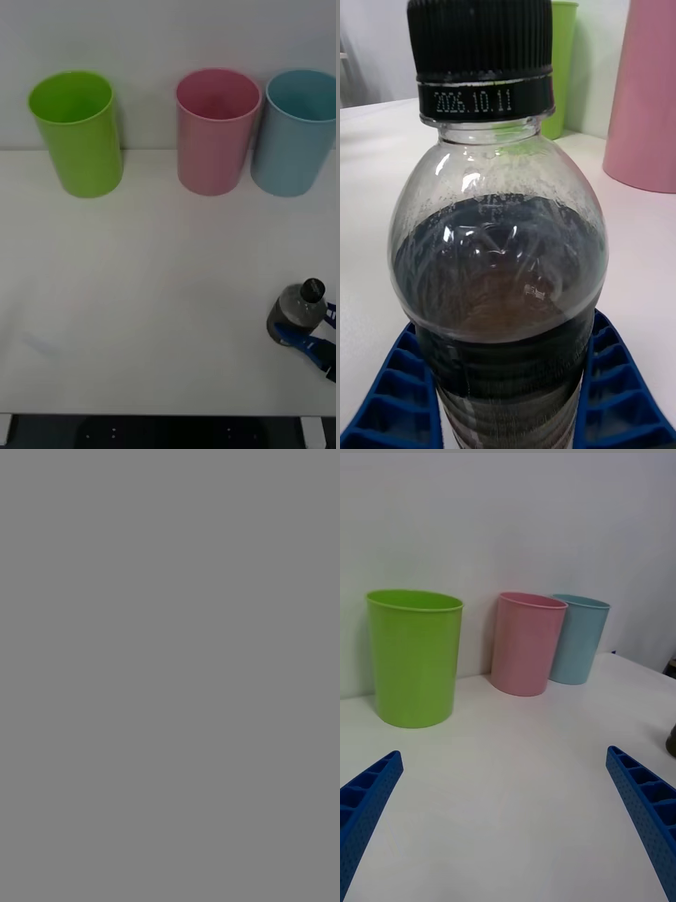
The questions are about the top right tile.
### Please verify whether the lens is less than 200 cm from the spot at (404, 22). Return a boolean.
true

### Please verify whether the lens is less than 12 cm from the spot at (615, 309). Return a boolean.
false

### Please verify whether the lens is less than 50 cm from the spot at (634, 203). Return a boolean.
true

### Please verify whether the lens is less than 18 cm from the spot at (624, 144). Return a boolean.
false

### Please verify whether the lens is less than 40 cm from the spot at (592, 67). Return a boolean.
false

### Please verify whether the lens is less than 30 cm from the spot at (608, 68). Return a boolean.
false

